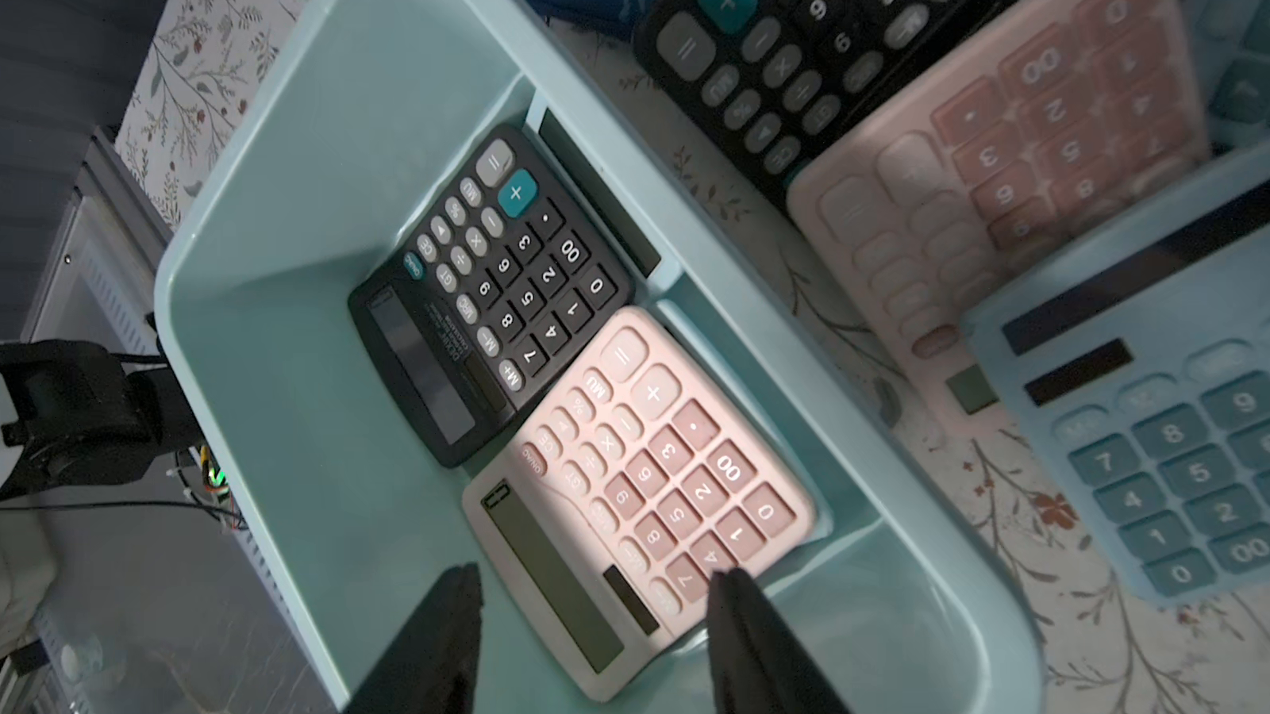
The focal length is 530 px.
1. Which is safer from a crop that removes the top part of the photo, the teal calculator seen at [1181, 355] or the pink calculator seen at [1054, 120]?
the teal calculator
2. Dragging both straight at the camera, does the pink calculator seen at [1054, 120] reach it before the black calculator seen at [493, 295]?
yes
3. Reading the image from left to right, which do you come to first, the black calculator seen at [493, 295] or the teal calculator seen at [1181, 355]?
the black calculator
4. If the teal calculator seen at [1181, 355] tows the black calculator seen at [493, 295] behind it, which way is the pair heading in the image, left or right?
right
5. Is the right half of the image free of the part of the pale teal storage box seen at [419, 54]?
yes
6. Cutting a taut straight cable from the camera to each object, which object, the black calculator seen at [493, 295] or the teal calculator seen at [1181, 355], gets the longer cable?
the black calculator
